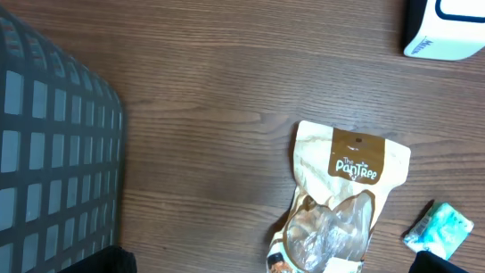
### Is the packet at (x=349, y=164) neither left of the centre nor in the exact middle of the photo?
yes

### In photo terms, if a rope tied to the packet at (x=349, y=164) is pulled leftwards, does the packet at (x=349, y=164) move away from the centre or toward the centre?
toward the centre

